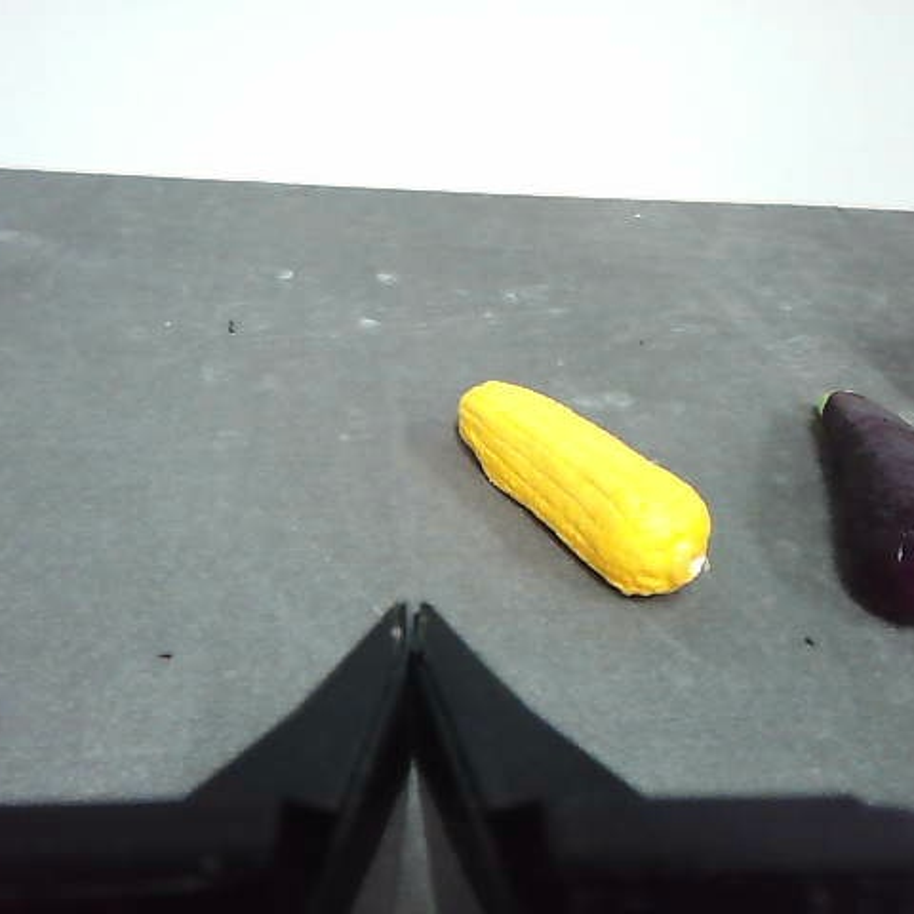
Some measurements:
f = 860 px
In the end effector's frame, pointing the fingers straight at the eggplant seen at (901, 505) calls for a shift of 0.179 m to the right and 0.056 m down.
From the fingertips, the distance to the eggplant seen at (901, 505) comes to 0.258 m.
